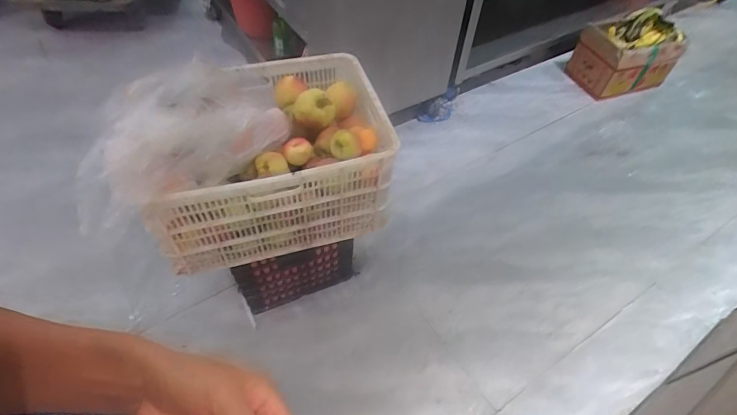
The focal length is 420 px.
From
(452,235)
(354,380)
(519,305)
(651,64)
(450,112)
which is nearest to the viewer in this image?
(354,380)

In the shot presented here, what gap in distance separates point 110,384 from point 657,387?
142.4 centimetres

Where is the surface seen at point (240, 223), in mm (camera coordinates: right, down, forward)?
(-297, 37, 965)

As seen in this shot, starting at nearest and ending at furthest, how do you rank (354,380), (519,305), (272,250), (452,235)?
(272,250) < (354,380) < (519,305) < (452,235)

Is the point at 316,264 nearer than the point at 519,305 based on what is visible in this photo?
Yes

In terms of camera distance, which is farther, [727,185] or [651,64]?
[651,64]

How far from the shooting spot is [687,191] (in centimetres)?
169.1

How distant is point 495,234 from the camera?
1.56m

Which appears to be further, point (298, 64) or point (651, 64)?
point (651, 64)

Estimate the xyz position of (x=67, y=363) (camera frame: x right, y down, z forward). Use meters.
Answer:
(-0.214, 0.111, 0.297)

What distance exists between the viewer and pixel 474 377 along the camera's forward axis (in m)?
1.26

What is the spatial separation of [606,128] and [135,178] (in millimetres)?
1806

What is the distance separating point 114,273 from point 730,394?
2091 mm

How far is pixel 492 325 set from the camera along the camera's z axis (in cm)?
135.6

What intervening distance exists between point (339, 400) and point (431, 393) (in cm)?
27.1

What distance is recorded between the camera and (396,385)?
4.063ft

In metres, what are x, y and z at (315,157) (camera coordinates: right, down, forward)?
(-0.132, -0.125, 1.041)

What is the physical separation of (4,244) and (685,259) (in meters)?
2.67

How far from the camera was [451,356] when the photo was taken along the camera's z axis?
4.260 ft

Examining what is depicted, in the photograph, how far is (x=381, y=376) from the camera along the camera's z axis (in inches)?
49.40

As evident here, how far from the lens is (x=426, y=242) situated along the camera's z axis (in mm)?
1526

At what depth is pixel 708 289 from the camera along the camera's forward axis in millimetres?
1448

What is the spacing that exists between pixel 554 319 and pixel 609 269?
12.53 inches
